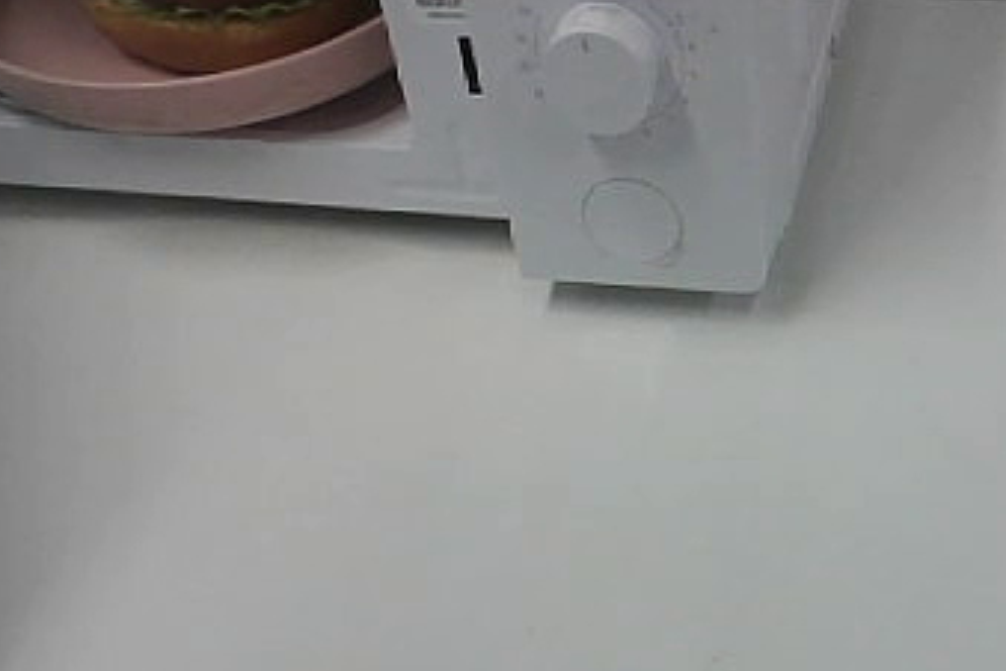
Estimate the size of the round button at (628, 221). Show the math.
Real size ≈ 3.5 cm
Edge pixels: (583, 221), (681, 221)
Size in pixels = 681 − 583 = 98 px
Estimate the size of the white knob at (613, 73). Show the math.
Real size ≈ 3.8 cm
Edge pixels: (559, 26), (655, 110)
Size in pixels = √((655 − 559)² + (110 − 26)²) = 128 px
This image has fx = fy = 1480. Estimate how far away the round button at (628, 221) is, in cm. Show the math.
Depth = focal length × real size / size in pixels = 1480 × 3.5 / 98 = 52.9 cm
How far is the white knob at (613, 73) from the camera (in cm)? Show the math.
Depth = focal length × real size / size in pixels = 1480 × 3.8 / 128 = 43.9 cm
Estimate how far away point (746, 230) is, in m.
0.508
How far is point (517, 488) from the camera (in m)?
0.495
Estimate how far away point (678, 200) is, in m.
0.503
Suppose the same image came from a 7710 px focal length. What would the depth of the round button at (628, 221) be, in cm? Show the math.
Depth = focal length × real size / size in pixels = 7710 × 3.5 / 98 = 275.4 cm
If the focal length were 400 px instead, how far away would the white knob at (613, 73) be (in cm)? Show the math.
Depth = focal length × real size / size in pixels = 400 × 3.8 / 128 = 11.9 cm
